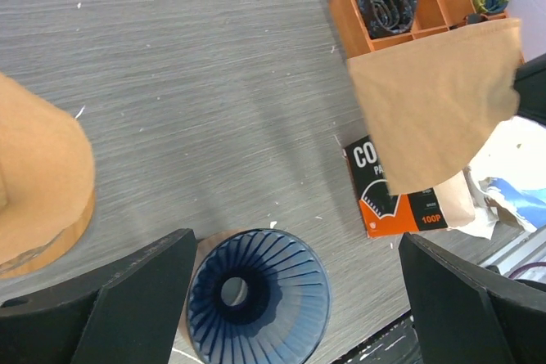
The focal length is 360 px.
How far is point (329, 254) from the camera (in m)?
0.468
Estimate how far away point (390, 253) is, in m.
0.511
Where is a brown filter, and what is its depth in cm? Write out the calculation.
Position in the image: (437, 96)
Edges: (368, 129), (512, 88)
Size in pixels = √((512 − 368)² + (129 − 88)²) = 150 px
Physical size ≈ 9.8 cm
Depth = focal length × physical size / size in pixels = 360 × 9.8 / 150 = 23.5 cm
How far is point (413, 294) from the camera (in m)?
0.131
